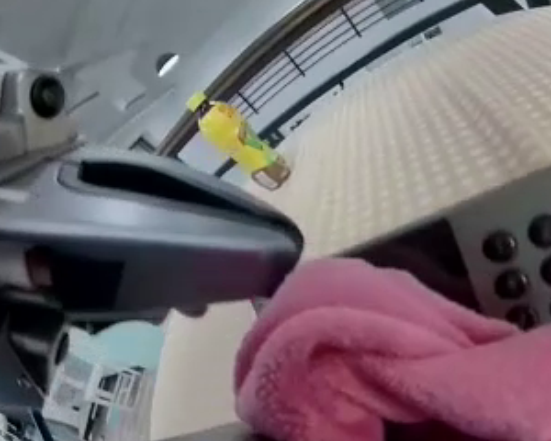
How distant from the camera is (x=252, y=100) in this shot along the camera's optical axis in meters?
7.677

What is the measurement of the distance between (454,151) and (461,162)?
0.078 feet

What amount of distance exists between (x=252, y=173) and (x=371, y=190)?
31.4cm

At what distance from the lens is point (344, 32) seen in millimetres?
6311

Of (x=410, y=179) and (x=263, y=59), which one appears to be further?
(x=263, y=59)

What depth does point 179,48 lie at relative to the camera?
6367 mm

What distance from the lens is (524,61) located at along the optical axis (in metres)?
0.245

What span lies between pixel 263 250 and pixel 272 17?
757.9cm

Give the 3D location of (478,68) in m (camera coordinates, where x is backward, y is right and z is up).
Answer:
(-0.309, 0.269, 0.231)

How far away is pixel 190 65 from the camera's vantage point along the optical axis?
690.5cm

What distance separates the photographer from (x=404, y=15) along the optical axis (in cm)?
562.6

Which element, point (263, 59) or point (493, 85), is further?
point (263, 59)

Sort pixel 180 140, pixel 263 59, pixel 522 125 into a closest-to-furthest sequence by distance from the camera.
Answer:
1. pixel 522 125
2. pixel 263 59
3. pixel 180 140

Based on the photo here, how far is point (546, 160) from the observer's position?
152 mm

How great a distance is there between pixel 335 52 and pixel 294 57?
40.47 inches

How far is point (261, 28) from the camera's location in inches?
245.46

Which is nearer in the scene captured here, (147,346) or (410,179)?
(410,179)

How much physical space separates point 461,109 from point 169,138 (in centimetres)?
109.8

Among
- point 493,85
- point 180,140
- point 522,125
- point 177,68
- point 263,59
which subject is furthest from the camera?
point 177,68

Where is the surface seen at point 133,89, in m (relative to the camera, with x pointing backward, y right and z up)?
(-5.153, -2.761, 2.516)

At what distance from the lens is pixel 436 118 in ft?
1.010

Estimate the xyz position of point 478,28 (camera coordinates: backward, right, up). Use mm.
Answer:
(-405, 362, 400)

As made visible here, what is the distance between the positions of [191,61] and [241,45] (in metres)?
1.303
